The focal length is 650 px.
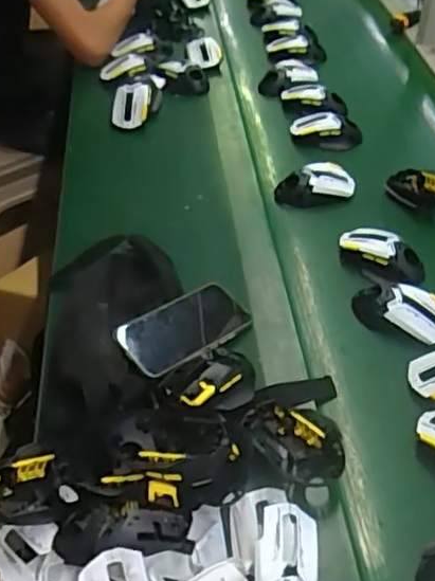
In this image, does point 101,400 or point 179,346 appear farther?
point 179,346

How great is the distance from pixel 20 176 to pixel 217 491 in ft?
3.346

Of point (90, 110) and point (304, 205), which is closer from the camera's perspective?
point (304, 205)

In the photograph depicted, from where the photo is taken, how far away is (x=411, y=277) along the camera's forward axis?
0.826 m

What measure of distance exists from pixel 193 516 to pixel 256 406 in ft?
0.420

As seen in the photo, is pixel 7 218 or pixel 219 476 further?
pixel 7 218

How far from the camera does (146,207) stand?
974 millimetres

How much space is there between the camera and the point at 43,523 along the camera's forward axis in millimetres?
612

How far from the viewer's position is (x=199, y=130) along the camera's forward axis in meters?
1.042

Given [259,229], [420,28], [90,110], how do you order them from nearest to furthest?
[259,229] < [90,110] < [420,28]

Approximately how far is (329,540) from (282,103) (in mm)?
759

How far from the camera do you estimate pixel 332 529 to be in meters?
0.622

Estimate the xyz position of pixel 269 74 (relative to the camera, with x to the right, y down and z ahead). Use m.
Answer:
(0.094, -0.392, 1.150)

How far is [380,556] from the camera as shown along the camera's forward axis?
0.610m

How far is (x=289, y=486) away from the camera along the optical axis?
0.641 m

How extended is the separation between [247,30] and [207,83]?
0.853 ft

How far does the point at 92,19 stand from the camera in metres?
1.176

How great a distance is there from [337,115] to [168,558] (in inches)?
28.61

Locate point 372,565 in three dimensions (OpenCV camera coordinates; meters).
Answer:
(0.143, 0.252, 0.605)

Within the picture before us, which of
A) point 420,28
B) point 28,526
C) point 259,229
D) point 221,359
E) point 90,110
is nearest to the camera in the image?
point 28,526

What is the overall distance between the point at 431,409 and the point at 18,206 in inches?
41.83

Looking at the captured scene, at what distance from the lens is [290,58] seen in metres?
1.182

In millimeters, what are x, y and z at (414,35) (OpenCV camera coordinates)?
(404, -524, 1277)
